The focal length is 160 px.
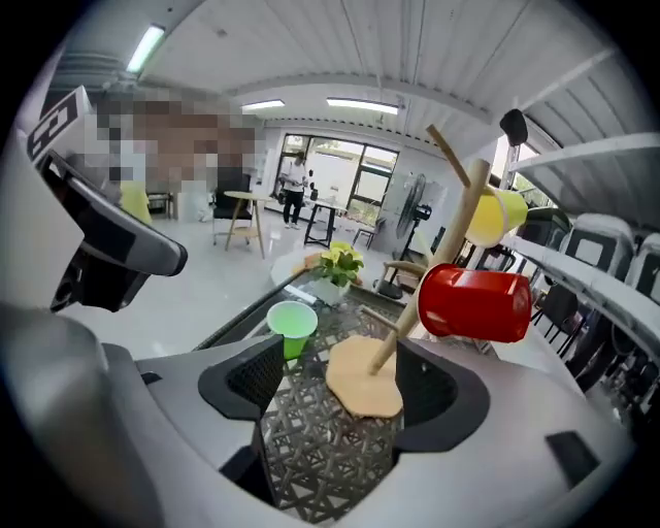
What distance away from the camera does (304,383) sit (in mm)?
208

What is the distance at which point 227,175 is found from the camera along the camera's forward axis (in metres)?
1.75

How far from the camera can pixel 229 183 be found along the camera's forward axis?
5.850ft

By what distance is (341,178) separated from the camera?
156.67 inches

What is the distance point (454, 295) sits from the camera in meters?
0.10

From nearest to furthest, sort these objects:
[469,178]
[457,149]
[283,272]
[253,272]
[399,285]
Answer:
[469,178] < [283,272] < [253,272] < [399,285] < [457,149]

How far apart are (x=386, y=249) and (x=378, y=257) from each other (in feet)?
1.87

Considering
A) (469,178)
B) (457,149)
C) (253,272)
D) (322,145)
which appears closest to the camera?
(469,178)

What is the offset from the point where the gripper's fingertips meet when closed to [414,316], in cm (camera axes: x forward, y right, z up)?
(6.7, 9.9, -1.2)

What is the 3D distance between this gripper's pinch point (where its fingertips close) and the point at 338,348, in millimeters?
190

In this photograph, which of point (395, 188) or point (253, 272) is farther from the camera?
point (395, 188)

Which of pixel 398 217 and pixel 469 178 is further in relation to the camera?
pixel 398 217

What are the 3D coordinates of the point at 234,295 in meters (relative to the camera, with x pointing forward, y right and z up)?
(1.197, -0.900, -0.284)

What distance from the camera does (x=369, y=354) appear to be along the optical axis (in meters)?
0.27

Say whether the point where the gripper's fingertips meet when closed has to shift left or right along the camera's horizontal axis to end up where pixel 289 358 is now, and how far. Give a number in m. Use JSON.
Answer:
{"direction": "left", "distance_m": 0.075}

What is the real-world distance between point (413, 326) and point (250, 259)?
197.9cm

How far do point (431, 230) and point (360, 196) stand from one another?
204.1cm

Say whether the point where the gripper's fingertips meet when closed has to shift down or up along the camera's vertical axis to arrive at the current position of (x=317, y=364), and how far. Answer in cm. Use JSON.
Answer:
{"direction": "down", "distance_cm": 12.6}

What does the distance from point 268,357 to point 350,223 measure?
3.81 metres

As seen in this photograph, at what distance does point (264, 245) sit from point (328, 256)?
217.4 cm

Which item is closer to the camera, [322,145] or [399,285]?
[399,285]

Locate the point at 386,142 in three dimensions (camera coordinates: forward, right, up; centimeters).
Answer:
(329.9, 122.2, 305.6)

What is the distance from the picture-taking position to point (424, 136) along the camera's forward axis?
2.68 metres

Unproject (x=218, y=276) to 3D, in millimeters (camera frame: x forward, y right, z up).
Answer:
(1323, -1192, -140)

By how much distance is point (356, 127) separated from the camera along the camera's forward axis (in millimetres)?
3168

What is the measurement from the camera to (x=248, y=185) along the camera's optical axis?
197.7cm

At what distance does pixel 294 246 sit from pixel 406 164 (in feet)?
10.66
